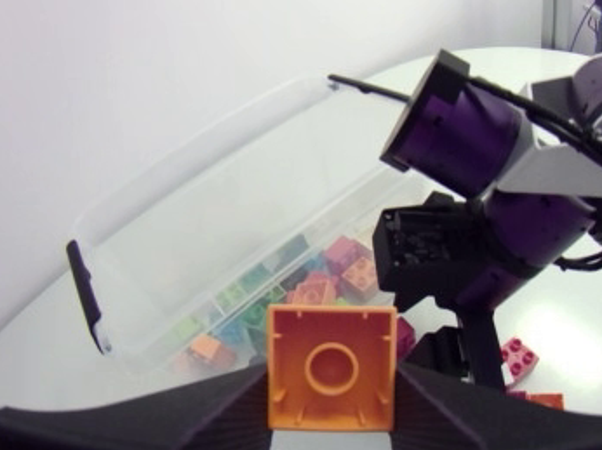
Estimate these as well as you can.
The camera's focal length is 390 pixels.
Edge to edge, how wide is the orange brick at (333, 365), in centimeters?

roughly 3.2 cm

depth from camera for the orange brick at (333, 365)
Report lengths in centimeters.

roughly 9.9 cm

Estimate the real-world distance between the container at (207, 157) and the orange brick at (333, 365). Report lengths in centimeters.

roughly 29.7 cm

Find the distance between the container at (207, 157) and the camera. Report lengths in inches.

roughly 13.5 in

